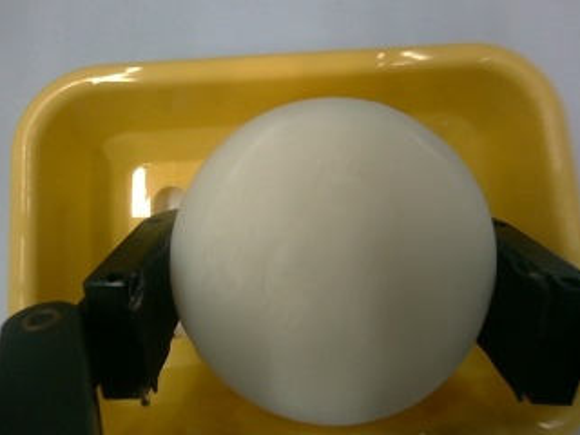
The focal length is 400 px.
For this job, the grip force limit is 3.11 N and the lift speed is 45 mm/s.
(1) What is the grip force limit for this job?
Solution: 3.11 N
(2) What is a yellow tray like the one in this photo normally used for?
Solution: It is normally used for holding or carrying small items.
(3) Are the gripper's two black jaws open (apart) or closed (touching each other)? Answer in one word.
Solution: Open
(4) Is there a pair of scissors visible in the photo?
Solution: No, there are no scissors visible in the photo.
(5) Give me the range from the camera to the smooth white ball at <332, 260>. Give it in cm. No need to be exact.
Solution: 6
(6) Can you measure the smooth white ball at <332, 260> to the shallow yellow plastic tray at <60, 154> (cm)? No need to be exact.
Solution: 8
(7) The shallow yellow plastic tray at <60, 154> — depth (cm)? No need to be exact.
Solution: 10
